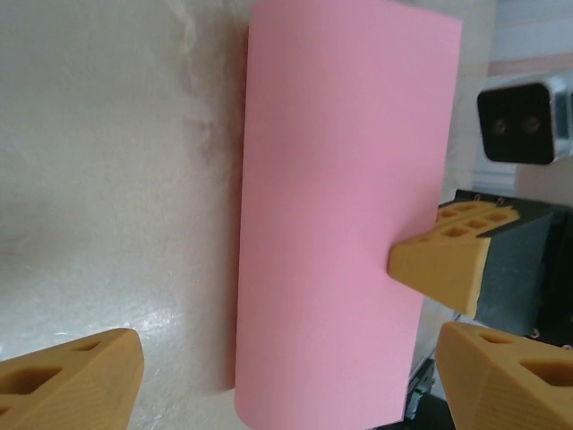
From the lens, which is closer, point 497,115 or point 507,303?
point 507,303

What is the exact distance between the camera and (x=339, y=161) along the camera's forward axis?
13.9 cm

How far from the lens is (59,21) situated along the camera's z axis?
10.6cm

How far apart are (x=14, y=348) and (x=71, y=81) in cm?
8.7

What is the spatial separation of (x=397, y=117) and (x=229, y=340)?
139 mm

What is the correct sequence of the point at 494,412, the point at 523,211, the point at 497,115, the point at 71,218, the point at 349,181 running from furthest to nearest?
1. the point at 497,115
2. the point at 523,211
3. the point at 349,181
4. the point at 71,218
5. the point at 494,412

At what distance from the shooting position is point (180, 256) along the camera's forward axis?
0.154 m

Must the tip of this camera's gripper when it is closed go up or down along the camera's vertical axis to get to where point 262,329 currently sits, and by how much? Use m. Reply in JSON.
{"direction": "down", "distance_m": 0.019}

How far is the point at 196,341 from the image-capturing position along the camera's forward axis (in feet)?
0.553

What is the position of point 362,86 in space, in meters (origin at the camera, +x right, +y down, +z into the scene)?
(0.030, -0.048, 0.133)

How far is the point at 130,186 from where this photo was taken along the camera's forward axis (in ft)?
0.430

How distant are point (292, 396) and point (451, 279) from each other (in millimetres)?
89

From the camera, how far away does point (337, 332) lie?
15.4cm

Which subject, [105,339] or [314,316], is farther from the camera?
[314,316]

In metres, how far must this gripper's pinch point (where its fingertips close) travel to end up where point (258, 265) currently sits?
0.064

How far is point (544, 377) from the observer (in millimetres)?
72

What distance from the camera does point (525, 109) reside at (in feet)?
0.555

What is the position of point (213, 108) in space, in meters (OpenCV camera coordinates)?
(-0.031, -0.047, 0.156)

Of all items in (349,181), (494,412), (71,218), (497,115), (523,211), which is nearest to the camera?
(494,412)

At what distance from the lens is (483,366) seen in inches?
2.85

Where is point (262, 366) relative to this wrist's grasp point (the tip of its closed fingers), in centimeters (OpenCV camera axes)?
(-1.0, 3.8, 6.9)

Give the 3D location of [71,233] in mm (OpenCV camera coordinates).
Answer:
(-72, 7, 117)

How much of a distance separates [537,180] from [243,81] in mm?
161

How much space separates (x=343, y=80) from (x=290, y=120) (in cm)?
2.5

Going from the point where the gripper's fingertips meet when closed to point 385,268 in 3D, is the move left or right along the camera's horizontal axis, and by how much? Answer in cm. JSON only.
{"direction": "right", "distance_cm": 4.6}

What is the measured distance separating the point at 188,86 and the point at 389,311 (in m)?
0.134

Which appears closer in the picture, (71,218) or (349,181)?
(71,218)
